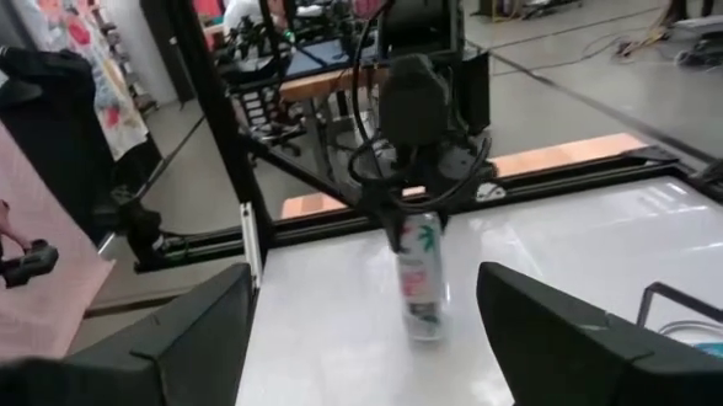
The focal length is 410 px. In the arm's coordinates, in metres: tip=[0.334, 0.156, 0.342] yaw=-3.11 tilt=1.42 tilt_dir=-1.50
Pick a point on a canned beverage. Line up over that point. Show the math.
Canned beverage: pixel (421, 272)
Going straight down, the gripper lands: below the image
Gap right in the image ≈ 0.043 m
Gap up in the image ≈ 0.306 m
Image right, in the arm's axes = (cos(yaw), sin(yaw)) = (cos(-3.11), sin(-3.11)) = (-1.000, -0.032)
Image up, in the arm's axes = (-sin(yaw), cos(yaw)) = (0.032, -1.000)
Move = gap right * image right + gap up * image up = 0.043 * (-1.000, -0.032) + 0.306 * (0.032, -1.000) = (-0.033, -0.307) m
Goal = tip + move = (0.334, 0.156) + (-0.033, -0.307) = (0.301, -0.151) m
Distance to move = sqrt((-0.033)^2 + (-0.307)^2) = 0.309 m
Lined up to begin with (within 0.02 m)? 0.309 >= 0.02, so no
